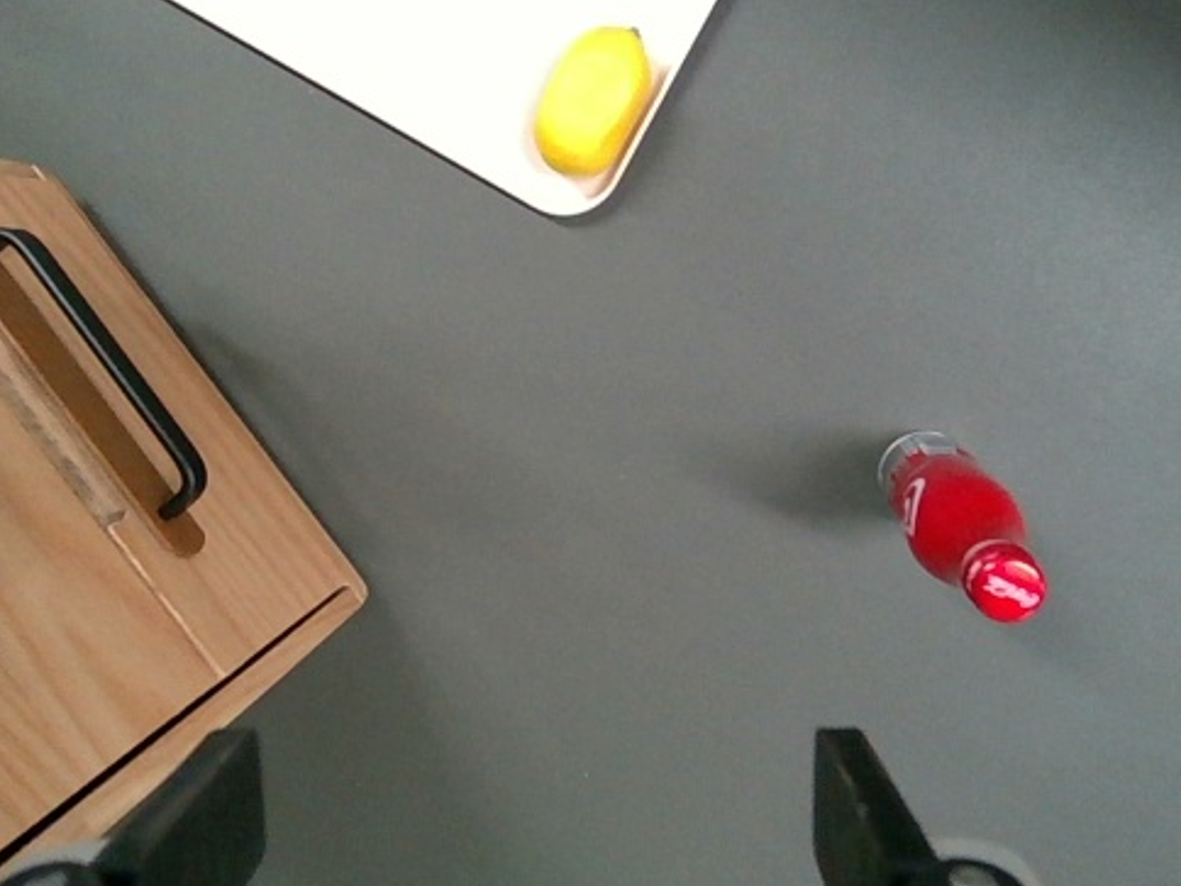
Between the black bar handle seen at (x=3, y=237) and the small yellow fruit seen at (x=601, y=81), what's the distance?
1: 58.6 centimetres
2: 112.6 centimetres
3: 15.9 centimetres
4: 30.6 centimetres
4
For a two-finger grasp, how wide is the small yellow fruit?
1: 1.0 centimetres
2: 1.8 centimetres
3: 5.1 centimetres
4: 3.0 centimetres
3
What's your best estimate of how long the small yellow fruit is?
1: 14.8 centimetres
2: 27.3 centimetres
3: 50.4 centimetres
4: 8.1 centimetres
4
